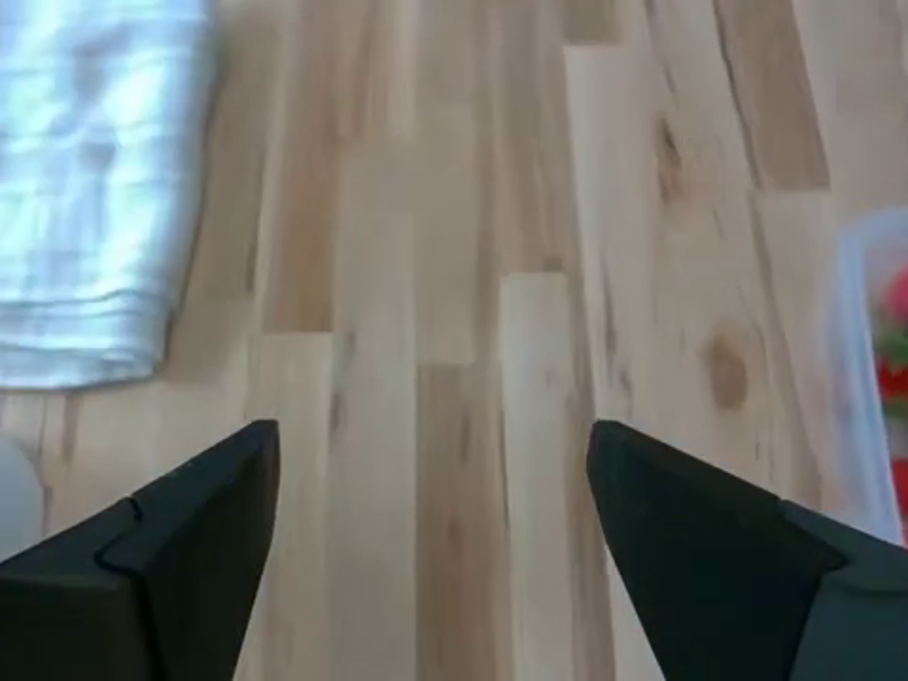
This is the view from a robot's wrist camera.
The camera depth at the white cloth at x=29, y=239 is 13 in.
In the left-right direction, the white cloth is displaced from the claw by 8 in left.
